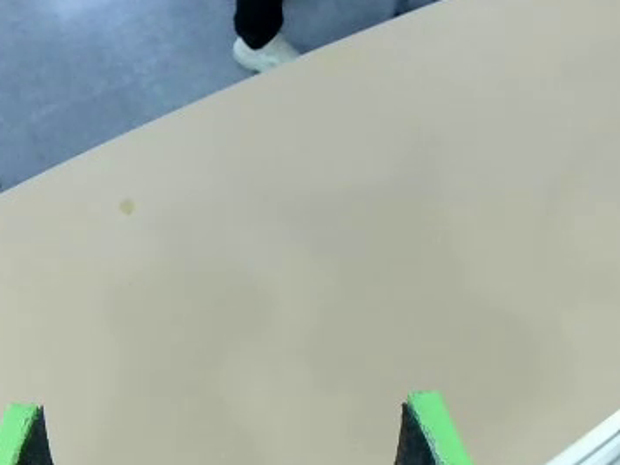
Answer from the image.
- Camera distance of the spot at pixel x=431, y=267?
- roughly 72.7 centimetres
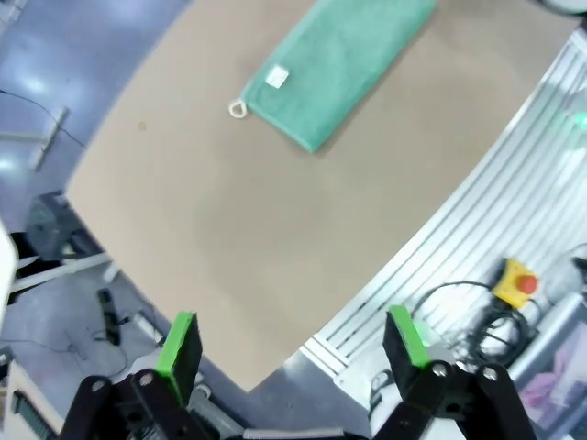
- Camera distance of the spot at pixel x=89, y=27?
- roughly 156.8 centimetres
